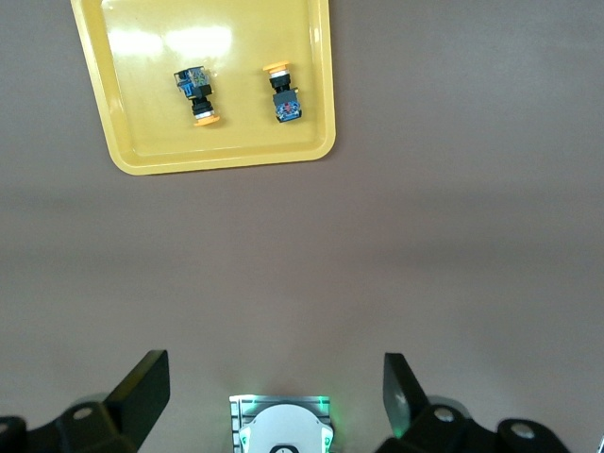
[request] Estimate the real-world distance between pixel <6, 280> and pixel <288, 301>. Roughly is fine.
[reply] approximately 0.49 m
[request] Is pixel <288, 301> nearer than 0.3 m to the camera or not?
[reply] no
[request] How far from the camera would you say pixel <451, 289> is? Roughly is fine.
[reply] approximately 0.63 m
[request] How far is pixel <264, 424> to pixel <251, 325>? Roughly is fine.
[reply] approximately 0.20 m
[request] In this picture, how far from the camera is pixel <6, 280>? Roughly is fine.
[reply] approximately 0.63 m
[request] Is pixel <264, 424> less than 1 m from the camera?
[reply] yes
